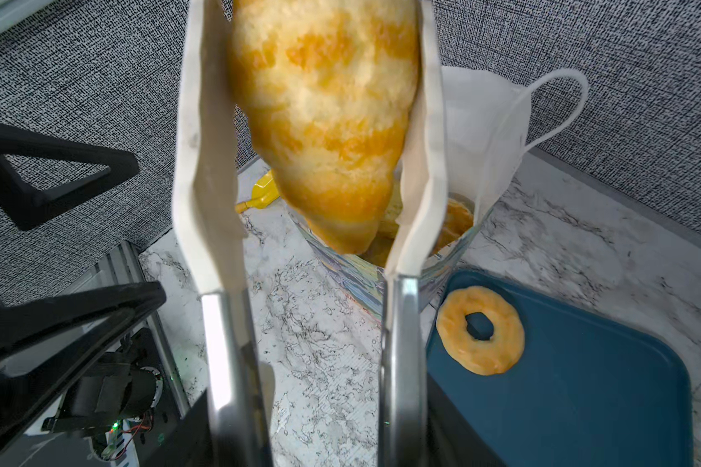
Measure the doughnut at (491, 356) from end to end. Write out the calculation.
Physical size ≈ 10.1 cm
Edges: (456, 360), (504, 300)
Size in the image = √((504 - 456)² + (360 - 300)²) = 77 px
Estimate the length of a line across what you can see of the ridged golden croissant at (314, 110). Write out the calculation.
Physical size ≈ 5.3 cm
Edges: (243, 110), (409, 110)
Size in the image = 409 - 243 = 166 px
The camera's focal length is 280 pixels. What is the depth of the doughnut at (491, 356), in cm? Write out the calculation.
Depth = focal length × physical size / size in the image = 280 × 10.1 / 77 = 36.7 cm
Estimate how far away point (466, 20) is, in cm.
50.3
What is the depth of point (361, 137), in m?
0.087
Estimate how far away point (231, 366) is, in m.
0.062
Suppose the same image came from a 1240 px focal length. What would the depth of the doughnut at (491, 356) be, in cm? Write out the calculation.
Depth = focal length × physical size / size in the image = 1240 × 10.1 / 77 = 162.6 cm
